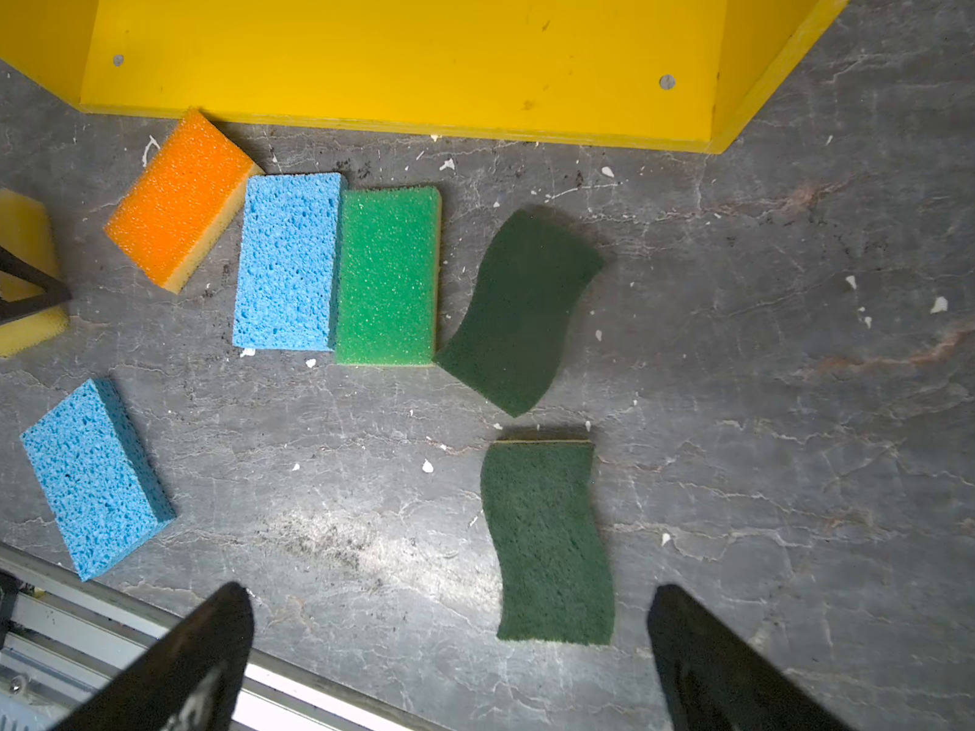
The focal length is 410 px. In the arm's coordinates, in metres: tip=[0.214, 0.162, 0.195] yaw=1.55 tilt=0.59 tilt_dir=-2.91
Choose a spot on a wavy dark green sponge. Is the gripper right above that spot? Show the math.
Wavy dark green sponge: pixel (537, 508)
Where the gripper would land: (492, 482)
Offset right in the picture ≈ 0.027 m
Offset up in the picture ≈ -0.013 m
Picture right, in the arm's axes = (cos(yaw), sin(yaw)) = (cos(1.55), sin(1.55)) = (0.021, 1.000)
Picture up, in the arm's axes = (-sin(yaw), cos(yaw)) = (-1.000, 0.021)
Move = offset right * picture right + offset up * picture up = 0.027 * (0.021, 1.000) + (-0.013) * (-1.000, 0.021) = (0.014, 0.027) m
Target = tip + move = (0.214, 0.162) + (0.014, 0.027) = (0.228, 0.189) m
Distance to move = sqrt(0.014^2 + 0.027^2) = 0.030 m
Lined up (within 0.02 m)? 0.030 >= 0.02, so no
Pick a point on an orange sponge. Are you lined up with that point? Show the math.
Orange sponge: pixel (182, 202)
Where the gripper would land: (492, 482)
Offset right in the picture ≈ -0.231 m
Offset up in the picture ≈ 0.188 m
Picture right, in the arm's axes = (cos(yaw), sin(yaw)) = (cos(1.55), sin(1.55)) = (0.021, 1.000)
Picture up, in the arm's axes = (-sin(yaw), cos(yaw)) = (-1.000, 0.021)
Move = offset right * picture right + offset up * picture up = -0.231 * (0.021, 1.000) + 0.188 * (-1.000, 0.021) = (-0.193, -0.227) m
Target = tip + move = (0.214, 0.162) + (-0.193, -0.227) = (0.021, -0.065) m
Distance to move = sqrt((-0.193)^2 + (-0.227)^2) = 0.298 m
Lined up (within 0.02 m)? 0.298 >= 0.02, so no
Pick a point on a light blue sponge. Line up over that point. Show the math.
Light blue sponge: pixel (105, 495)
Where the gripper would land: (492, 482)
Offset right in the picture ≈ -0.288 m
Offset up in the picture ≈ -0.017 m
Picture right, in the arm's axes = (cos(yaw), sin(yaw)) = (cos(1.55), sin(1.55)) = (0.021, 1.000)
Picture up, in the arm's axes = (-sin(yaw), cos(yaw)) = (-1.000, 0.021)
Move = offset right * picture right + offset up * picture up = -0.288 * (0.021, 1.000) + (-0.017) * (-1.000, 0.021) = (0.011, -0.288) m
Target = tip + move = (0.214, 0.162) + (0.011, -0.288) = (0.225, -0.126) m
Distance to move = sqrt(0.011^2 + (-0.288)^2) = 0.288 m
Already lined up (within 0.02 m)? 0.288 >= 0.02, so no
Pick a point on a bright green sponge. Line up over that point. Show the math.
Bright green sponge: pixel (390, 220)
Where the gripper would land: (492, 482)
Offset right in the picture ≈ -0.067 m
Offset up in the picture ≈ 0.163 m
Picture right, in the arm's axes = (cos(yaw), sin(yaw)) = (cos(1.55), sin(1.55)) = (0.021, 1.000)
Picture up, in the arm's axes = (-sin(yaw), cos(yaw)) = (-1.000, 0.021)
Move = offset right * picture right + offset up * picture up = -0.067 * (0.021, 1.000) + 0.163 * (-1.000, 0.021) = (-0.164, -0.064) m
Target = tip + move = (0.214, 0.162) + (-0.164, -0.064) = (0.050, 0.098) m
Distance to move = sqrt((-0.164)^2 + (-0.064)^2) = 0.176 m
Already lined up (within 0.02 m)? 0.176 >= 0.02, so no
